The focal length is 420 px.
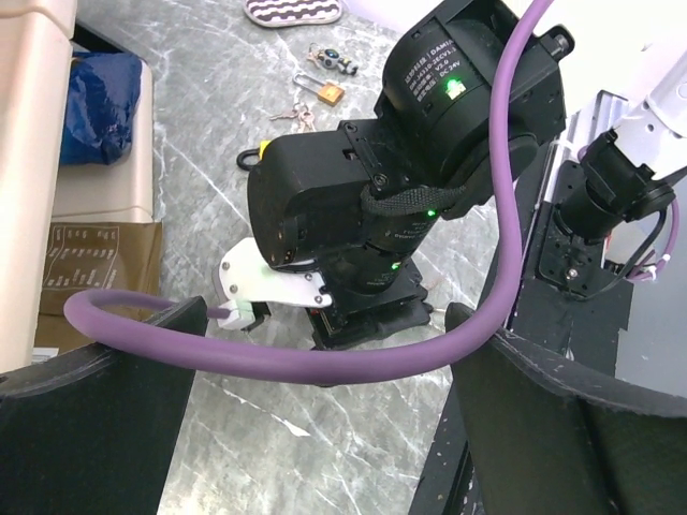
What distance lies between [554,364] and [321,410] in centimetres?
32.1

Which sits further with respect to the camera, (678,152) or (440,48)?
(678,152)

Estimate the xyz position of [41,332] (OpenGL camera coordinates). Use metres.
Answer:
(-0.235, -0.056, -0.324)

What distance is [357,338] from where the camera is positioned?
1.054 ft

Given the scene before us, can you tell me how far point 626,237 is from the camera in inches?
20.62

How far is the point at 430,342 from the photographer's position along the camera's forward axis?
0.322 feet

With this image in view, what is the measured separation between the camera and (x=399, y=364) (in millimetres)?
90

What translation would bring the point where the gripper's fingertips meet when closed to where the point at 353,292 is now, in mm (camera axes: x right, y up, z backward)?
(14, -6, -164)

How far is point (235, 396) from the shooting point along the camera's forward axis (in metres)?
0.38

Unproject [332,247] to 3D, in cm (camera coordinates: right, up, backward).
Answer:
(-0.5, 0.7, -23.2)

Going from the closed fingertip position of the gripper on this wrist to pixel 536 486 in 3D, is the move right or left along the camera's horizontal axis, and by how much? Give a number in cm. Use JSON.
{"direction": "right", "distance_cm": 4.3}

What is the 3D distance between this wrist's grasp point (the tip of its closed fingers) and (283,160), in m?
0.09

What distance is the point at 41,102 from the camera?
22.4cm

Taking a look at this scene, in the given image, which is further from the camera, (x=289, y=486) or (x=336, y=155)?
(x=289, y=486)

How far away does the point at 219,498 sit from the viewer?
338 millimetres

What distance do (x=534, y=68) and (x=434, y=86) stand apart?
0.04 metres

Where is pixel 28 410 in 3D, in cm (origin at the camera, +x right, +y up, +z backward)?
(-5.0, -2.4, -6.6)

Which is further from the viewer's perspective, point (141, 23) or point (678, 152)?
point (141, 23)

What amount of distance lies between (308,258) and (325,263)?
0.08 m

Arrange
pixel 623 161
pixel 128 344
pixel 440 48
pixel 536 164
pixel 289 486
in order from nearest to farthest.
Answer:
pixel 128 344 < pixel 440 48 < pixel 289 486 < pixel 623 161 < pixel 536 164

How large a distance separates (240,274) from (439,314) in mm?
234

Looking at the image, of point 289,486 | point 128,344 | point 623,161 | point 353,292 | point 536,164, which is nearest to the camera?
point 128,344

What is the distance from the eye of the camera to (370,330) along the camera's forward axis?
0.33 m

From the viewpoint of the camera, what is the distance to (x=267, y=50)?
60.8 cm

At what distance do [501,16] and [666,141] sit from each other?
0.892 feet

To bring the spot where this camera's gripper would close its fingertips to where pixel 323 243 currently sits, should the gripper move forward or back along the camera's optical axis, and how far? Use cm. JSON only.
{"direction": "forward", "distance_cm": 7.7}
